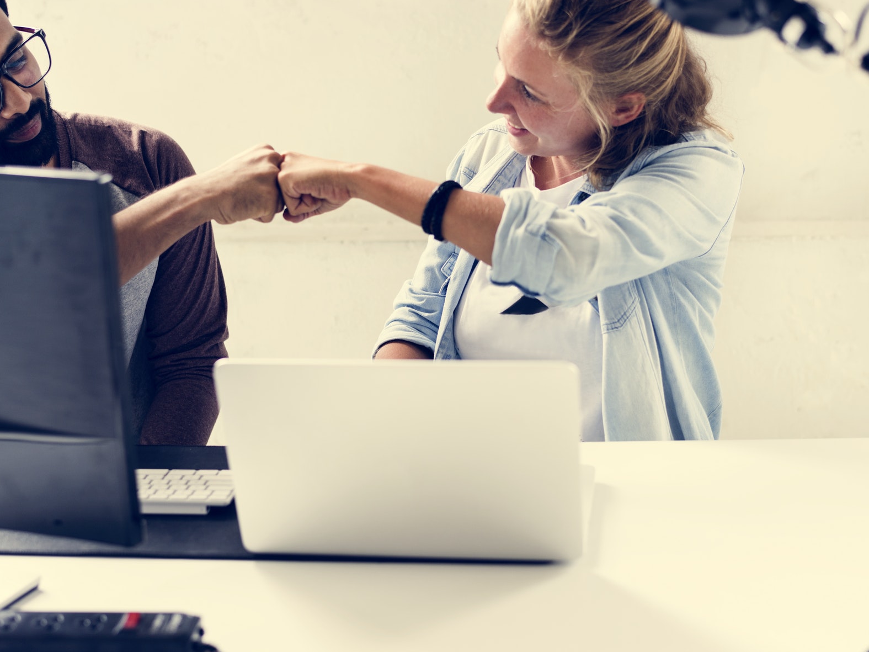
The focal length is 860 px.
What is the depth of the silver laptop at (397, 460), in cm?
76.8
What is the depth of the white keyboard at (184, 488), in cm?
95.0
